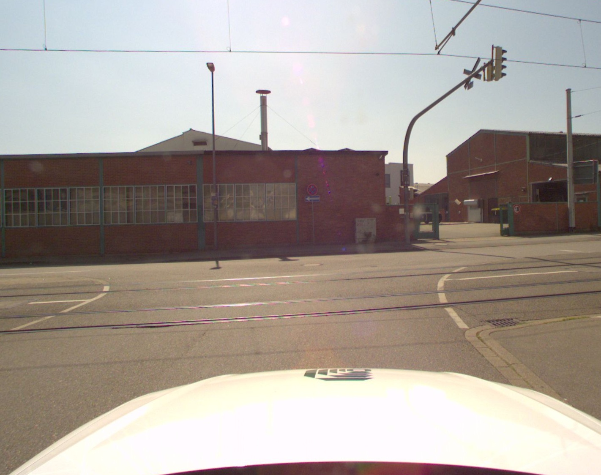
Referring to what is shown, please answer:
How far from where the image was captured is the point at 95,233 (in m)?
22.2

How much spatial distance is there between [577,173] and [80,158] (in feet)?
95.2

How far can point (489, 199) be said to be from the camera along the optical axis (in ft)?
121

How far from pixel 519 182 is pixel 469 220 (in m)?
7.56

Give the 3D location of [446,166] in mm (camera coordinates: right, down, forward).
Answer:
(16125, -7698, 43478)

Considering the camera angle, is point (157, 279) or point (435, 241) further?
point (435, 241)

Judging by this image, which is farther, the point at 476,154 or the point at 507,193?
the point at 476,154

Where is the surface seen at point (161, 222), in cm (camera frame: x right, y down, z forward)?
(-723, -82, 2226)

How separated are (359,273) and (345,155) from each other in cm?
1296

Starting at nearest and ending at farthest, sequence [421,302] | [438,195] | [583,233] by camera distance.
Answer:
1. [421,302]
2. [583,233]
3. [438,195]

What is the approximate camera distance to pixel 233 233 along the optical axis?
22.1 meters

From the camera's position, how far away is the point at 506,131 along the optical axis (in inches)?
1338

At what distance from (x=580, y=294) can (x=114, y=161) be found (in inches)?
847

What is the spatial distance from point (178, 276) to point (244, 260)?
609 centimetres

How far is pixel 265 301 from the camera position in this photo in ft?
25.4

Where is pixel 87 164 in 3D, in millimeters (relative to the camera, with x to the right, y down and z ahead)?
(-10941, -3785, 22032)

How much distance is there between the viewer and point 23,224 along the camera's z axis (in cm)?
2311

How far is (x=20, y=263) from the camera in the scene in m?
20.7

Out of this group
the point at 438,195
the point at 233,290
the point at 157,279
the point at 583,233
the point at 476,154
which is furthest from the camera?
the point at 438,195

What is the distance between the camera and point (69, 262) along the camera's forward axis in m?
21.3

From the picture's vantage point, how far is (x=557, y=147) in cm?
3189

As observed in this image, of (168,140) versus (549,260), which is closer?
(549,260)

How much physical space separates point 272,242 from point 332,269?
10339mm
